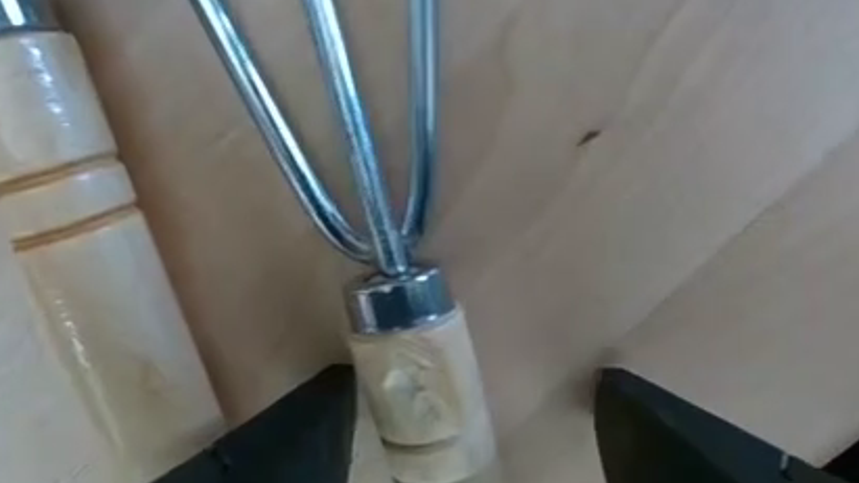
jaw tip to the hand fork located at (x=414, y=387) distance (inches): 0.7
